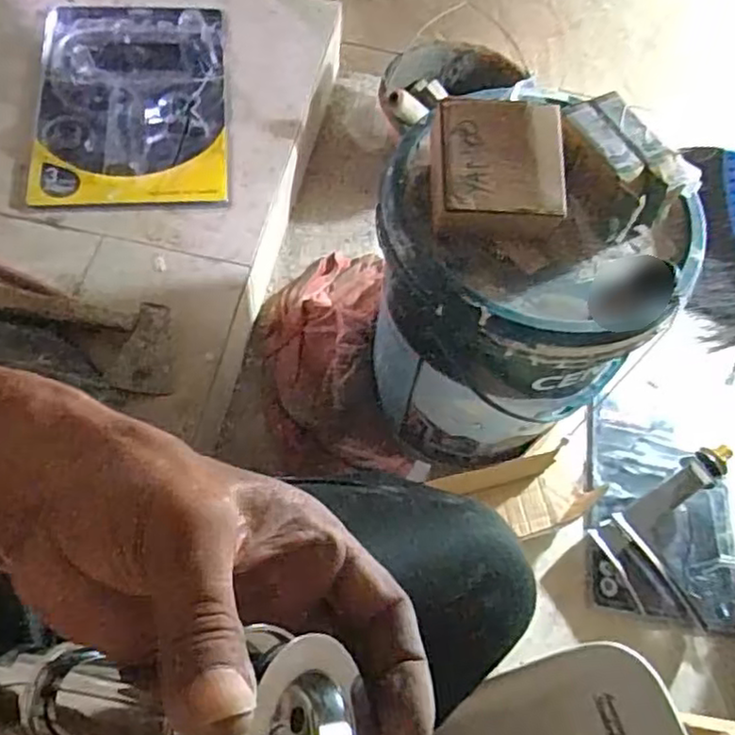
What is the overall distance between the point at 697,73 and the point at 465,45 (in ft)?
1.32

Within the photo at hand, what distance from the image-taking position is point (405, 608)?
25.3 centimetres

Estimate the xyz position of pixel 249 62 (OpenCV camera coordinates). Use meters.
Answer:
(-0.182, -0.470, 1.061)

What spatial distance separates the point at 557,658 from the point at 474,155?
0.41m

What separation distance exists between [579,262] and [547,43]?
706 mm

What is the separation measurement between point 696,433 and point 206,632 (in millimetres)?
951

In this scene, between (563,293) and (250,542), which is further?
(563,293)

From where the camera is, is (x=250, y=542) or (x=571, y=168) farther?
(x=571, y=168)

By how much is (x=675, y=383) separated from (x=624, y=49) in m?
0.57

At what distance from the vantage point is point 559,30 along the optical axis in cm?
115.3

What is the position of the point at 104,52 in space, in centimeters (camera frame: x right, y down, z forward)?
(-38.7, -46.4, 101.3)

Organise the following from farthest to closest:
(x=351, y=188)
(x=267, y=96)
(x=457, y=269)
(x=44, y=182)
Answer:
1. (x=351, y=188)
2. (x=267, y=96)
3. (x=44, y=182)
4. (x=457, y=269)

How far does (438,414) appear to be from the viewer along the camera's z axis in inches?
32.53

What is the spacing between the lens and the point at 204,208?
3.058 feet

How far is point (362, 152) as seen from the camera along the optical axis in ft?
3.82

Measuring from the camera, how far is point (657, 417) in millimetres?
994

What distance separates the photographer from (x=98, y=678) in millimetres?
271

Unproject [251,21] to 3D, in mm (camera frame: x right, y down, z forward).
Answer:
(-186, -554, 1101)

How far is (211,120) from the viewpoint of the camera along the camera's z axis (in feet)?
3.25

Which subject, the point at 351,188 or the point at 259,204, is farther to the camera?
the point at 351,188

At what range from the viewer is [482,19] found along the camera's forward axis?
3.553 ft

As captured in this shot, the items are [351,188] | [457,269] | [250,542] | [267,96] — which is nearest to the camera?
[250,542]

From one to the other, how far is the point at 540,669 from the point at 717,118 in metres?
1.07
